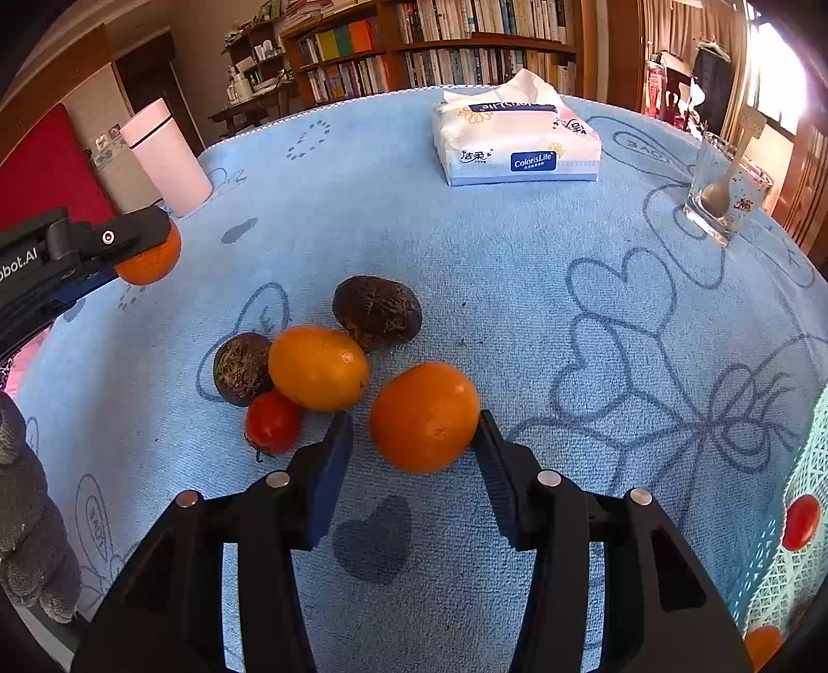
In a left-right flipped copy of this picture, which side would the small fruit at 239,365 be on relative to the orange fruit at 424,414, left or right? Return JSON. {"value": "right"}
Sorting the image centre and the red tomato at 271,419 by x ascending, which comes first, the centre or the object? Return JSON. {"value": "the object"}
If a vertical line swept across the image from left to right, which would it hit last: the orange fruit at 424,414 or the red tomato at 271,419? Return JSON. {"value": "the orange fruit"}
